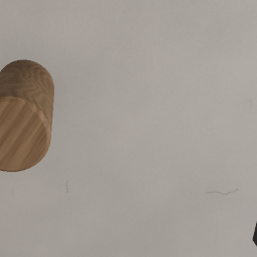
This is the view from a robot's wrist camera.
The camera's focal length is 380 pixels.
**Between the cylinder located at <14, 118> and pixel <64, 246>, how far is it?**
9.2 cm.

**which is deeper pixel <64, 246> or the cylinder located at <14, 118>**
Pixel <64, 246>.

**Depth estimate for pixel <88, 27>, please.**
13.3 cm.

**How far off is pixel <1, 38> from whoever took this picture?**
12.9 cm.

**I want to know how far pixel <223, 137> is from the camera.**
15.8 cm.

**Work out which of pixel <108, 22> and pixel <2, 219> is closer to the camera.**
Pixel <108, 22>.

